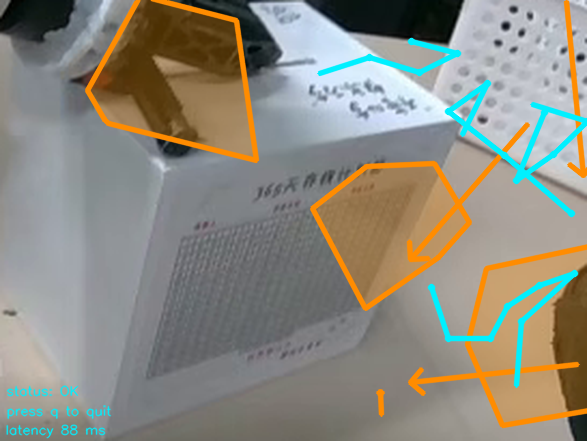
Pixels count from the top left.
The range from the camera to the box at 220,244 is 34.9 cm.
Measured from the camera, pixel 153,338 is 35.4 cm away.
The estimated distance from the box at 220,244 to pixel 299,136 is 5.5 cm.
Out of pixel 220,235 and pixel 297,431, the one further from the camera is pixel 297,431.
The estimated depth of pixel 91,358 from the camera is 36.7 cm.
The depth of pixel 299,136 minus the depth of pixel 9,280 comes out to -6.7 cm.
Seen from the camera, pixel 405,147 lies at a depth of 40.0 cm.
